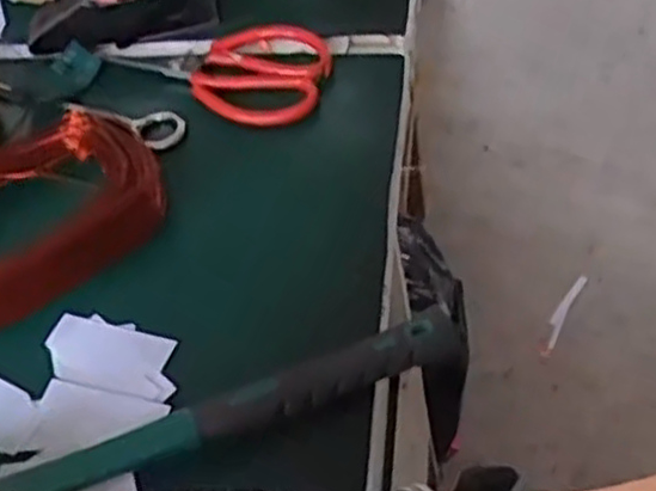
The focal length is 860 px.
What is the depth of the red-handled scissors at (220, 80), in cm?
58.4
